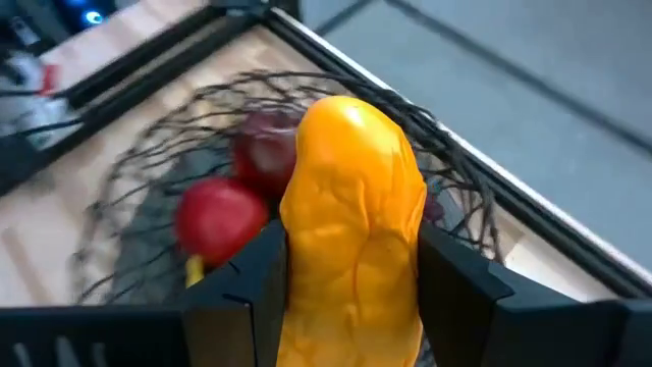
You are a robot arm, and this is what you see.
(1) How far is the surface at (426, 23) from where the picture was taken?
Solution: around 165.9 centimetres
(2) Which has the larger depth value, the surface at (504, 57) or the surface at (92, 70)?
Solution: the surface at (504, 57)
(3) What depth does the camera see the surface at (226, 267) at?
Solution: around 7.2 centimetres
